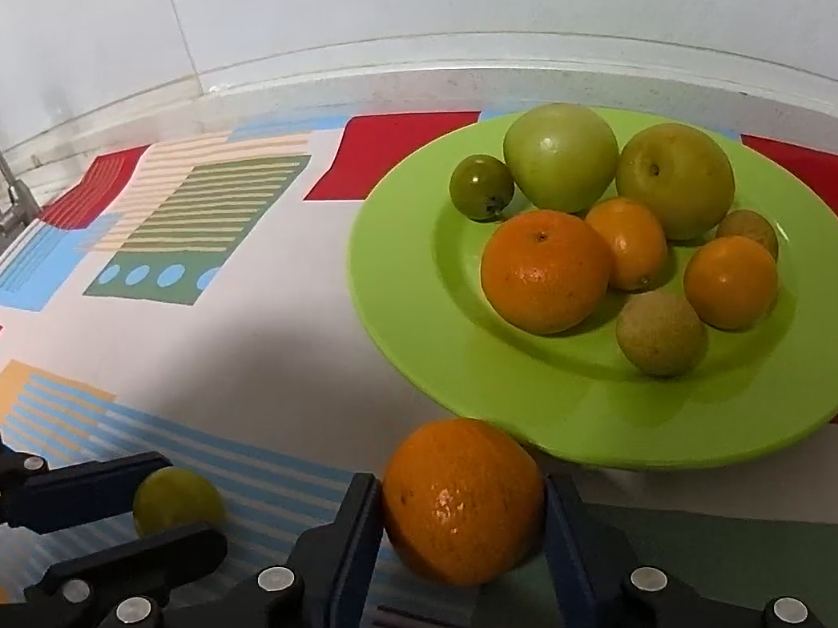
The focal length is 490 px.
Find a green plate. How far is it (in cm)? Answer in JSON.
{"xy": [831, 353], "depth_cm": 13.3}
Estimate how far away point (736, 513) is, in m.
0.122
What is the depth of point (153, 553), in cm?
10.0
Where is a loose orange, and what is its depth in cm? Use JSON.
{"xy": [464, 499], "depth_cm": 10.0}
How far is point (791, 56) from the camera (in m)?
0.204
